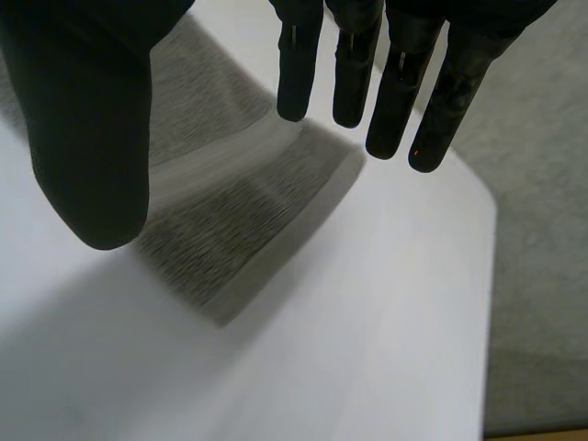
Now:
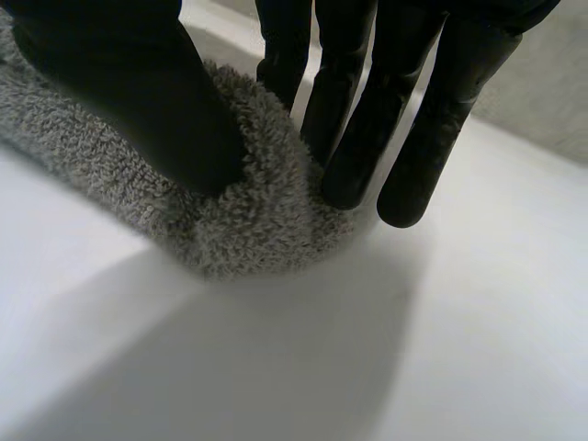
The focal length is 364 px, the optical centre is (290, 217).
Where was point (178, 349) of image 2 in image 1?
out of view
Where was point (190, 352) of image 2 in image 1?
out of view
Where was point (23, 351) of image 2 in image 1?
out of view
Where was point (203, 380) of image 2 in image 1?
out of view
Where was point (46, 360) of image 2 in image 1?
out of view
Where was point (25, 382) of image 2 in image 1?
out of view
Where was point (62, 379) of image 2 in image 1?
out of view
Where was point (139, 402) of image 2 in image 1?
out of view
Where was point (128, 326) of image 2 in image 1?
out of view
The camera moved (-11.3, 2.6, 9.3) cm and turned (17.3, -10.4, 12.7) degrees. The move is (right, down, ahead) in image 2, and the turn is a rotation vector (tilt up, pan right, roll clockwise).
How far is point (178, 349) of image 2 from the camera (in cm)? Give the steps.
Match in image 1: out of view, so can't triangulate
Estimated depth ≈ 13.7 cm
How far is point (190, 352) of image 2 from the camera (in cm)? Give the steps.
Match in image 1: out of view, so can't triangulate
Estimated depth ≈ 13.7 cm
